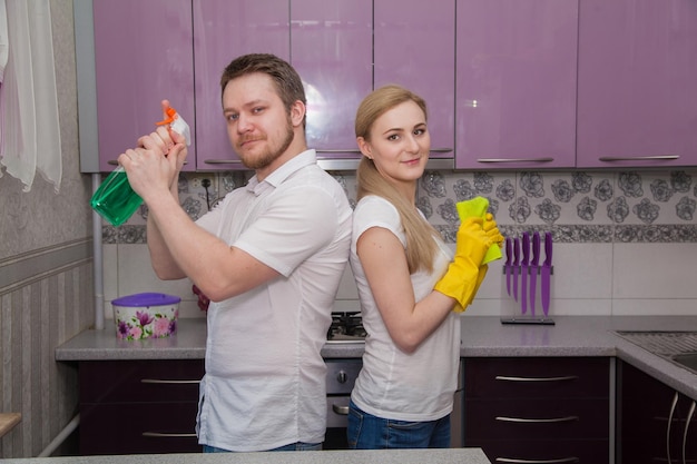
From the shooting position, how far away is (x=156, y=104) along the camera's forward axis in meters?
2.40

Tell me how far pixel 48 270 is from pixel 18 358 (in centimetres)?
34

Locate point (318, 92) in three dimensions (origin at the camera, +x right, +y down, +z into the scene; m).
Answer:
(-0.10, -0.48, 2.42)

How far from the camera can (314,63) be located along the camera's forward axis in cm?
241

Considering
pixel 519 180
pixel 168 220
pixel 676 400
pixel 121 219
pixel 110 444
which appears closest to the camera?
pixel 168 220

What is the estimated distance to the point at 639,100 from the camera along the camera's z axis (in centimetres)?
240

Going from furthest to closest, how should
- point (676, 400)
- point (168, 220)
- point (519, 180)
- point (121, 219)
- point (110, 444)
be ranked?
point (519, 180), point (110, 444), point (676, 400), point (121, 219), point (168, 220)

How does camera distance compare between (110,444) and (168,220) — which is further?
(110,444)

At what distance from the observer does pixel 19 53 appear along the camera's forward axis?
4.80 feet

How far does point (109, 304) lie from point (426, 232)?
5.40 feet

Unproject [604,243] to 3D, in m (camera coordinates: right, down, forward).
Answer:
(1.02, 0.04, 2.80)

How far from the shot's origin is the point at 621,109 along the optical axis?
241 centimetres

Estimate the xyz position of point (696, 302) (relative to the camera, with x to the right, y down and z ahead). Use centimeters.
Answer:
(139, 28, 280)

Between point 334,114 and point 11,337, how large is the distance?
4.02 feet

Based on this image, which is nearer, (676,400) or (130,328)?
(676,400)

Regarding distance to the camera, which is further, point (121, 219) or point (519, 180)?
point (519, 180)

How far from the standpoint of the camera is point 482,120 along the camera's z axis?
7.97ft

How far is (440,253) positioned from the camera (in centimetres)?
162

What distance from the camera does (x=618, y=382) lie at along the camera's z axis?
7.20 feet

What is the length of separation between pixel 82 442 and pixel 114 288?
0.72 meters

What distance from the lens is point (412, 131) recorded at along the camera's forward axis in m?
1.63

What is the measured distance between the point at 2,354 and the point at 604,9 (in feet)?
7.05

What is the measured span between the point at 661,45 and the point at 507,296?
1074 mm
